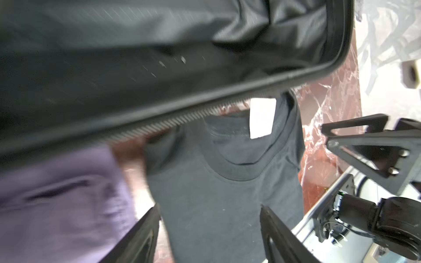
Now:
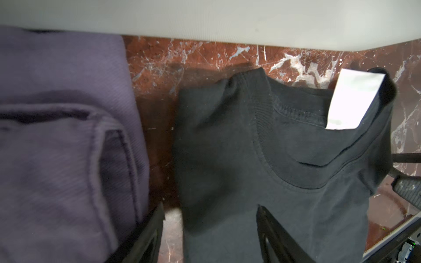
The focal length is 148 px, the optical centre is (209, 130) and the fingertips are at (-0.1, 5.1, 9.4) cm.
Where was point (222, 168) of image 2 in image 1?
[184, 184]
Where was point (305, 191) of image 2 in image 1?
[246, 182]
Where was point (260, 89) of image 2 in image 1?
[198, 127]
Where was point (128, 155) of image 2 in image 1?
[116, 197]
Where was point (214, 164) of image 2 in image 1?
[178, 183]
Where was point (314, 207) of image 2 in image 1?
[257, 191]
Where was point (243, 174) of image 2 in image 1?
[199, 184]
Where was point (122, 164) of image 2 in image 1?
[113, 205]
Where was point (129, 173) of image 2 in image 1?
[119, 210]
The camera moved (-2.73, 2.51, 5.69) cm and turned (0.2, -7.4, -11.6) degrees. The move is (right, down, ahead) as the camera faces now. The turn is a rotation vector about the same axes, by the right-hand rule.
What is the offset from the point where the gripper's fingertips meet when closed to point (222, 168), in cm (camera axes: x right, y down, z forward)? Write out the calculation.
In image 1: (184, 184)
Lens distortion: small
Without the rotation = (184, 184) rotated by (-0.2, 7.4, 11.6) degrees = (193, 179)
Shift in x = 193 - 222 = -29 px
Pixels from centre = 193 - 209 = -16 px
Depth = (focal length * move right - pixels from centre * move ahead) / shift = (148 * (-2.73) - (-16) * 5.69) / (-29) = (-404.04 - (-91.04)) / (-29) = -313 / (-29) = 10.8 cm
Right of the camera: about 0.9 cm
Down from the camera: about 2.6 cm
Offset = (right, down, depth) - fingertips = (0.9, 2.6, 10.8) - (-0.1, 5.1, 9.4) = (1.0, -2.5, 1.4) cm
Would closing now pinch that exact spot? no
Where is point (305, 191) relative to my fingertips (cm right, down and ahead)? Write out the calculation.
In image 1: (246, 182)
Lens distortion: small
Without the rotation = (246, 182) rotated by (-0.2, 7.4, 11.6) degrees = (255, 193)
Shift in x = 255 - 305 = -50 px
Pixels from centre = 255 - 209 = 46 px
Depth = (focal length * move right - pixels from centre * move ahead) / shift = (148 * (-2.73) - 46 * 5.69) / (-50) = (-404.04 - 261.74) / (-50) = -665.78 / (-50) = 13.3 cm
Right of the camera: about 8.6 cm
Down from the camera: about 5.1 cm
Offset = (right, down, depth) - fingertips = (8.6, 5.1, 13.3) - (-0.1, 5.1, 9.4) = (8.7, 0.0, 3.9) cm
Would closing now pinch that exact spot? no
